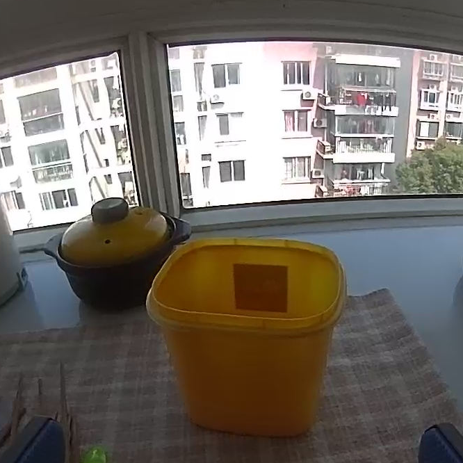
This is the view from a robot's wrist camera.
If you use the container seen at (244, 293) as a reference, is the yellow lid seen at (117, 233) on the left or the right in the photo?
a) left b) right
a) left
Does the width of the container seen at (244, 293) exceed 2.6 inches?
a) Yes b) No
a) Yes
